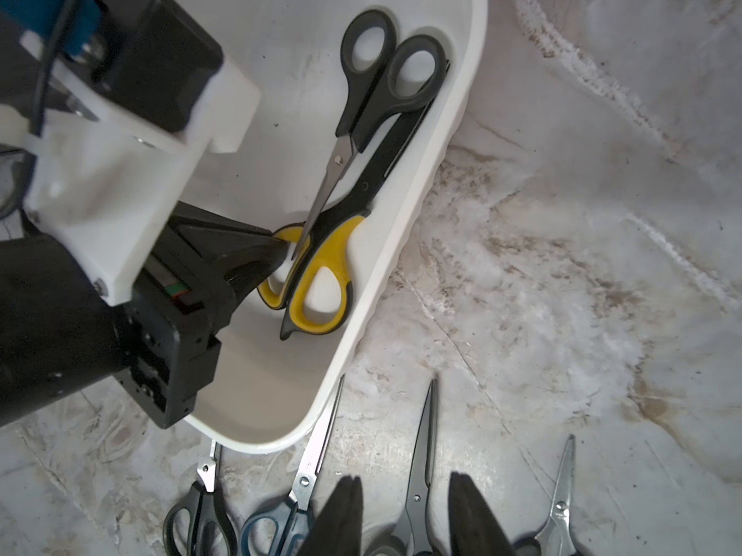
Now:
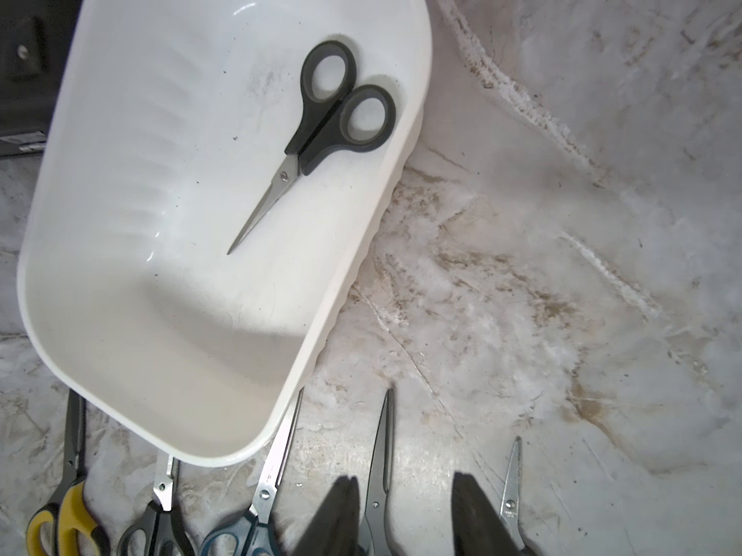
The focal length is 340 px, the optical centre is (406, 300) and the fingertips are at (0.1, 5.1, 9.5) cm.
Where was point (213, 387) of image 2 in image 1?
[255, 374]
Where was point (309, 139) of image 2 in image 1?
[357, 114]
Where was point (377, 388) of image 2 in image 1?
[420, 379]
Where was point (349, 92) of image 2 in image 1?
[393, 53]
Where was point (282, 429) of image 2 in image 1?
[323, 417]
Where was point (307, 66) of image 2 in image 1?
[346, 40]
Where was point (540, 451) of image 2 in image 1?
[596, 451]
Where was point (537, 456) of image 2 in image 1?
[593, 457]
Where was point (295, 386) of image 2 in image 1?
[337, 376]
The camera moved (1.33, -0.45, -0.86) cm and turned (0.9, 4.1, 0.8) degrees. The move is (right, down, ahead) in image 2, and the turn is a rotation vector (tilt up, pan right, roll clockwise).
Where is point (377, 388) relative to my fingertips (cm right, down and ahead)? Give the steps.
In image 1: (420, 379)
Lens distortion: small
Without the rotation = (420, 379) rotated by (-0.9, -4.1, -0.8) degrees = (397, 385)
Shift in x = 397 - 377 = 20 px
Pixels from centre = 397 - 406 = -9 px
Depth = (focal length · move right - pixels from centre · move ahead) / shift = (340 · 1.33 - (-9) · (-0.86)) / 20 = (452.2 - 7.74) / 20 = 444.46 / 20 = 22.2 cm
Right of the camera ≈ -1.9 cm
Down from the camera ≈ 5.4 cm
From the fingertips = (right, down, depth) - fingertips = (-1.9, 5.4, 22.2) - (0.1, 5.1, 9.5) = (-2.0, 0.3, 12.7) cm
Between the fingers? no
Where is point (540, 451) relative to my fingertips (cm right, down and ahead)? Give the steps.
In image 1: (596, 451)
Lens distortion: small
Without the rotation = (596, 451) rotated by (-0.9, -4.1, -0.8) degrees = (568, 449)
Shift in x = 568 - 540 = 28 px
Pixels from centre = 568 - 406 = 162 px
Depth = (focal length · move right - pixels from centre · move ahead) / shift = (340 · 1.33 - 162 · (-0.86)) / 28 = (452.2 - (-139.32)) / 28 = 591.52 / 28 = 21.1 cm
Right of the camera ≈ 8.3 cm
Down from the camera ≈ 8.8 cm
From the fingertips = (right, down, depth) - fingertips = (8.3, 8.8, 21.1) - (0.1, 5.1, 9.5) = (8.2, 3.7, 11.6) cm
Between the fingers? no
